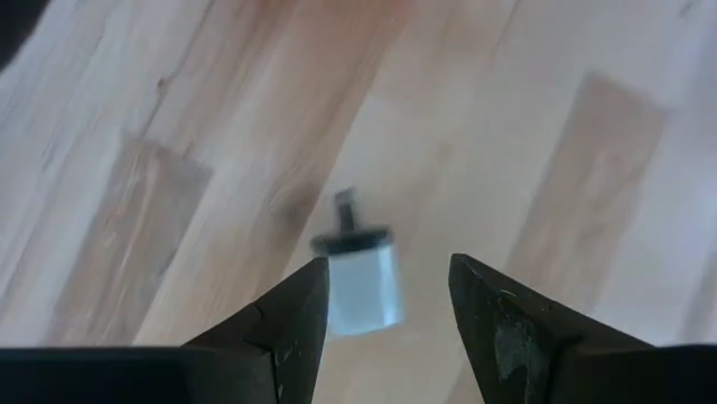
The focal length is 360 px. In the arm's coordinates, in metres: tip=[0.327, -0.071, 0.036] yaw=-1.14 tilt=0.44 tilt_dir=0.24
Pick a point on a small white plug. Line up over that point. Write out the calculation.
Small white plug: at (361, 288)
Where the gripper would land: (385, 264)
Error right in the image: about -0.008 m
Error up in the image: about -0.008 m
Image right, in the arm's axes = (cos(yaw), sin(yaw)) = (cos(-1.14), sin(-1.14)) = (0.418, -0.909)
Image up, in the arm's axes = (-sin(yaw), cos(yaw)) = (0.909, 0.418)
Move = error right * image right + error up * image up = -0.008 * (0.418, -0.909) + (-0.008) * (0.909, 0.418) = (-0.011, 0.004) m
Target = tip + move = (0.327, -0.071) + (-0.011, 0.004) = (0.316, -0.067) m
Length of the move = sqrt((-0.011)^2 + 0.004^2) = 0.012 m
Lined up before moving (within 0.02 m)? 0.012 < 0.02, so yes
